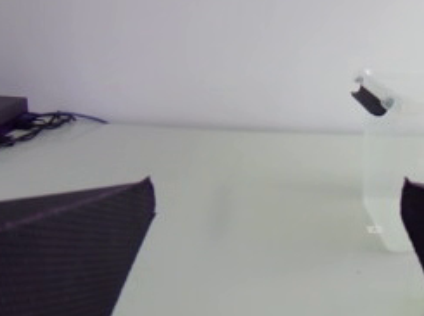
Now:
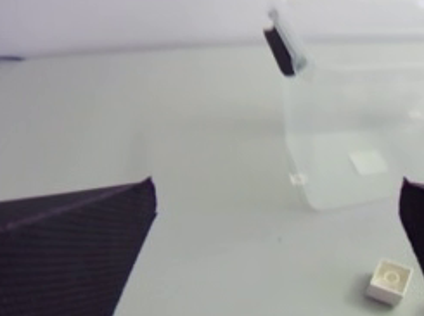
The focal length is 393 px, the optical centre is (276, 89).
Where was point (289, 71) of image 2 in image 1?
[379, 111]
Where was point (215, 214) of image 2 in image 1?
[297, 251]
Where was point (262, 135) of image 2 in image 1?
[340, 196]
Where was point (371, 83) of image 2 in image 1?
out of view
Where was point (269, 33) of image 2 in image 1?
[356, 93]
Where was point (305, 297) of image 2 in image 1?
out of view
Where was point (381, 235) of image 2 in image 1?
out of view
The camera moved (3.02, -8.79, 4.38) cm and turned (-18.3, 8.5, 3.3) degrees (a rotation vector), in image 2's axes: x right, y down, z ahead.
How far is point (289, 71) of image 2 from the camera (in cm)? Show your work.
Same point in image 1: (379, 111)
Lens distortion: small
Without the rotation = (379, 111) rotated by (18.3, -8.5, -3.3) degrees = (318, -20)
Parallax in y = -20 − 71 = -91 px
Pixels from centre = -20 − 89 = -109 px
Depth = (focal length × move down − pixels from centre × move ahead) / parallax = (393 × (-8.79) − (-109) × 4.38) / (-91) = (-3454.47 − (-477.42)) / (-91) = -2977.05 / (-91) = 32.7 cm
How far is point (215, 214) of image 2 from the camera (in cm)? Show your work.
Same point in image 1: (297, 251)
Lens distortion: too large to triangulate
Estimated depth ≈ 38.9 cm
